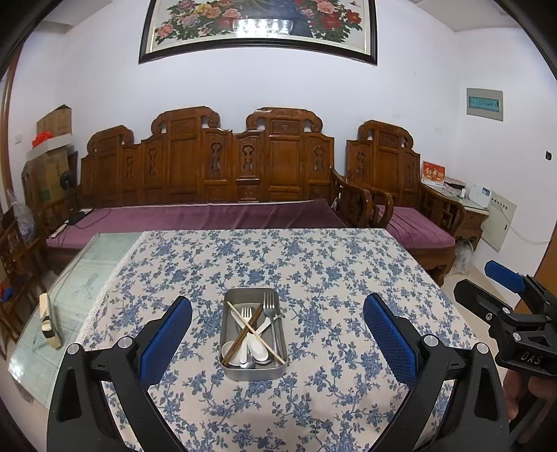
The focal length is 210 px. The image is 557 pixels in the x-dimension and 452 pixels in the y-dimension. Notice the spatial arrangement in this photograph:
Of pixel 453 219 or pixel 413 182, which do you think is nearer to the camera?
pixel 453 219

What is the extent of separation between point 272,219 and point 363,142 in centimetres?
92.0

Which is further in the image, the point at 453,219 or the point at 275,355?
the point at 453,219

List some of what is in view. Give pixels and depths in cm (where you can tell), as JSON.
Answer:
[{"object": "small wooden block", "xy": [49, 320]}, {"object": "steel tray", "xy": [231, 370], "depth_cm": 30.5}, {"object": "metal fork", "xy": [269, 306], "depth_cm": 47.5}, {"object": "glass-topped table", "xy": [87, 278]}, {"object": "tablecloth", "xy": [313, 271], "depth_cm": 63.2}, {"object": "carved wooden sofa", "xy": [209, 167], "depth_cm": 135.1}]

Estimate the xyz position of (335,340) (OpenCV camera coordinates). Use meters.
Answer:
(0.126, 0.229, 0.421)

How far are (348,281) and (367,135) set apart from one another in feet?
4.159

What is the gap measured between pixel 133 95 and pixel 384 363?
2.026m

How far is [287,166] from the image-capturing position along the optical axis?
4.585ft

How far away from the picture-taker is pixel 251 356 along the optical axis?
36.7cm

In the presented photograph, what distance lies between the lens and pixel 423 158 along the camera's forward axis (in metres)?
1.449

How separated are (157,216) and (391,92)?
6.335 ft

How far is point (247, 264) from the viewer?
25.52 inches

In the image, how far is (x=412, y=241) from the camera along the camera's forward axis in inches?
40.08

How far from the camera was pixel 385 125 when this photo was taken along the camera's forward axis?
4.386ft

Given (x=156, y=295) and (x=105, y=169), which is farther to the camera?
(x=105, y=169)

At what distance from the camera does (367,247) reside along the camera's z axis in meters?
0.760

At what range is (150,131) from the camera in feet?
4.086

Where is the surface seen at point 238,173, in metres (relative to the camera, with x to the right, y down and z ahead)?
(-0.269, -0.423, 1.381)
